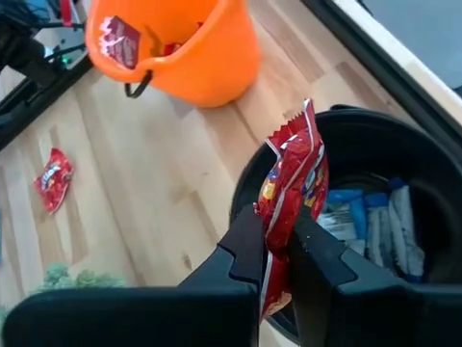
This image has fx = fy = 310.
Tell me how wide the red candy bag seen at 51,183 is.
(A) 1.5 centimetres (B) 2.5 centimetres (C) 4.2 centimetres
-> C
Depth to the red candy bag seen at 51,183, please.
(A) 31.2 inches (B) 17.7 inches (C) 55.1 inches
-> B
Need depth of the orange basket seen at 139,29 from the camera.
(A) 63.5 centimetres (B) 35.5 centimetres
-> B
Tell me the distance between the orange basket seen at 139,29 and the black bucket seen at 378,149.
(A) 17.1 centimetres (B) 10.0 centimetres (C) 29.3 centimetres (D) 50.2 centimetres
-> C
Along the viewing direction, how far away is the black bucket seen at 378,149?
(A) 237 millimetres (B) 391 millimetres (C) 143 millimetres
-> A
